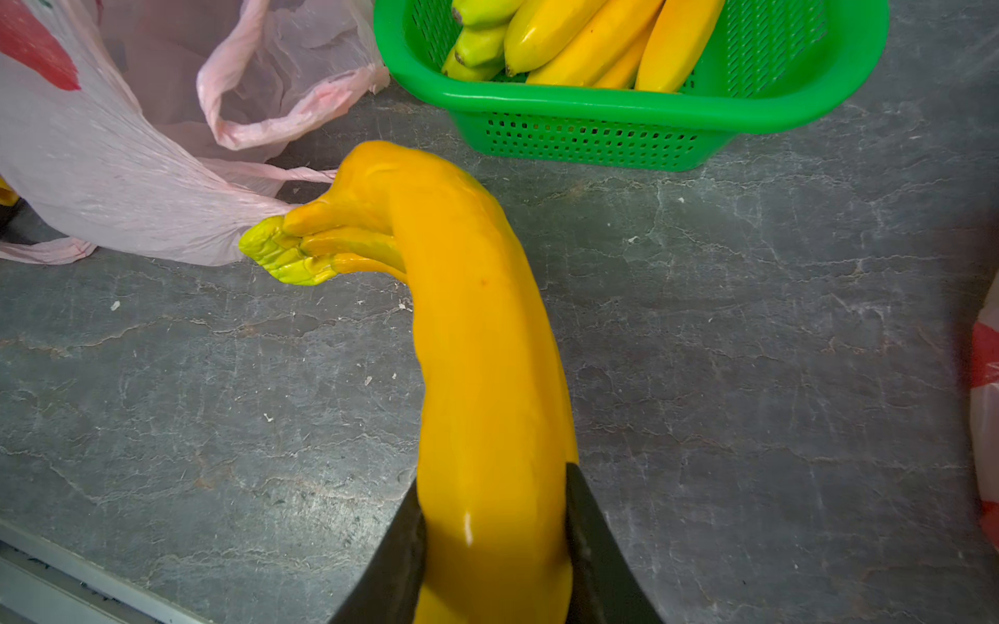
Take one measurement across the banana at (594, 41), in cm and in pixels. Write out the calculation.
Actual size: about 2.7 cm
Endpoints: (582, 28), (614, 61)
Size in the image = sqrt((614 - 582)^2 + (61 - 28)^2) = 46 px
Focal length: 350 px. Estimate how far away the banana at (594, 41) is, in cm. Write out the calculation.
Distance from the camera = focal length * actual size / size in the image = 350 * 2.7 / 46 = 20.5 cm
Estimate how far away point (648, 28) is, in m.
0.228
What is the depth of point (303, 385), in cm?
25.4
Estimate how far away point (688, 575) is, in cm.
20.5
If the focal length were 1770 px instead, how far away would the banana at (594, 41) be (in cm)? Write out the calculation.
Distance from the camera = focal length * actual size / size in the image = 1770 * 2.7 / 46 = 103.9 cm
